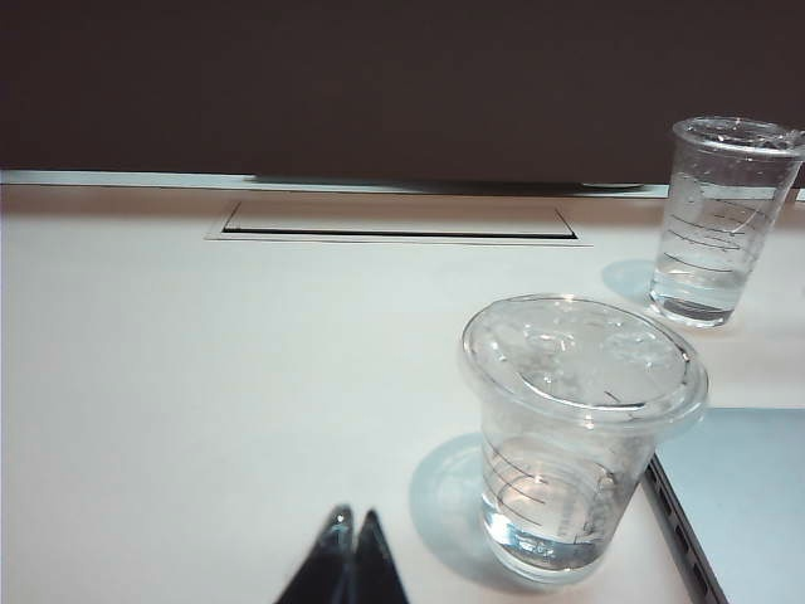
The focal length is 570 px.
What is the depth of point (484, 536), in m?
0.284
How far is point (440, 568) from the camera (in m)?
0.268
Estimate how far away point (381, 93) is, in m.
0.676
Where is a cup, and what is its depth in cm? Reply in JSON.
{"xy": [736, 164], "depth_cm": 39.6}
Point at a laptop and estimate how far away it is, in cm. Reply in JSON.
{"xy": [727, 478], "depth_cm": 29.5}
